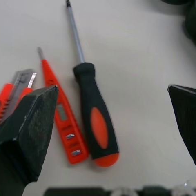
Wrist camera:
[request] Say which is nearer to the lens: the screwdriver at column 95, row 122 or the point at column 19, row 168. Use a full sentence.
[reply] The screwdriver at column 95, row 122 and the point at column 19, row 168 differ in depth, and the closer of them is the point at column 19, row 168.
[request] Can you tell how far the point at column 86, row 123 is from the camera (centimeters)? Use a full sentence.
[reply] The point at column 86, row 123 lies at roughly 15 centimeters from the camera.
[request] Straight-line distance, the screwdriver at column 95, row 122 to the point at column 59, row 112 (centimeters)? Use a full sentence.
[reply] A straight line from the screwdriver at column 95, row 122 to the point at column 59, row 112 would be 4 centimeters long.
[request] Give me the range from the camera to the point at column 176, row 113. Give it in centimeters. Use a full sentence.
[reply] In camera coordinates, the point at column 176, row 113 has a depth of 9 centimeters.
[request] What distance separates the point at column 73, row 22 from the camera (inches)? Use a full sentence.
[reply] Looking through the camera, the point at column 73, row 22 is about 8 inches away.
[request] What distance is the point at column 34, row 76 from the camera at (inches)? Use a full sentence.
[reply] The point at column 34, row 76 is at a depth of 7 inches.
